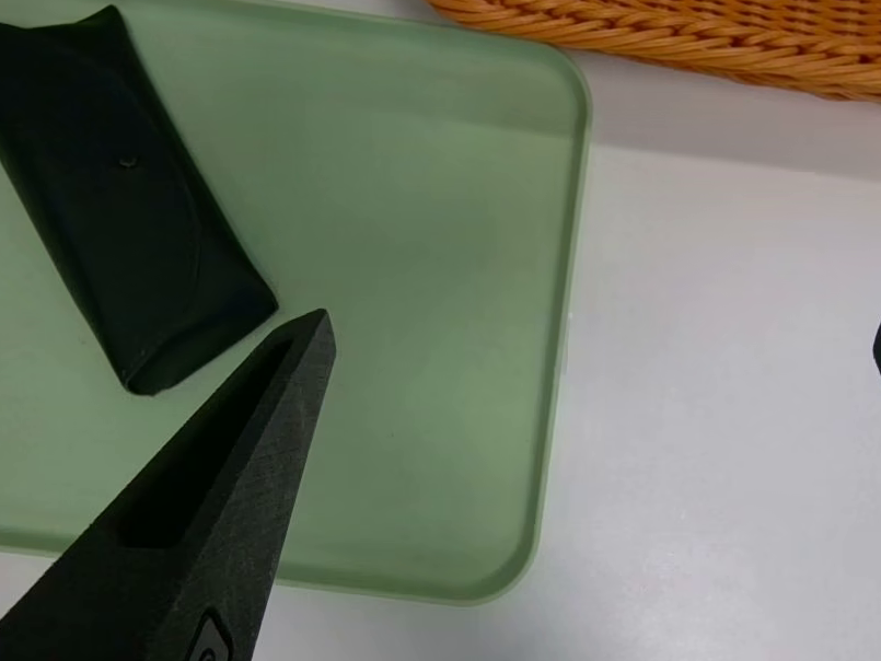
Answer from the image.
Input: Could you tell me how long the black towel located at <107, 195> is in the real world? (in inches) Round it.
Output: Measured along its longest side, the black towel located at <107, 195> is about 7 inches.
Input: What does the black towel located at <107, 195> measure across? (in inches) Round it.
Output: Measured across, the black towel located at <107, 195> comes to 3 inches.
Input: What's the as-the-crow-flies distance from the green tray located at <448, 293> to the black towel located at <107, 195>? (in inches) Round it.
Output: In the real scene, the green tray located at <448, 293> and the black towel located at <107, 195> are separated by 6 inches, point to point.
Input: From this vantage point, how far off is the green tray located at <448, 293>? (in inches) Round it.
Output: Looking through the camera, the green tray located at <448, 293> is about 14 inches away.
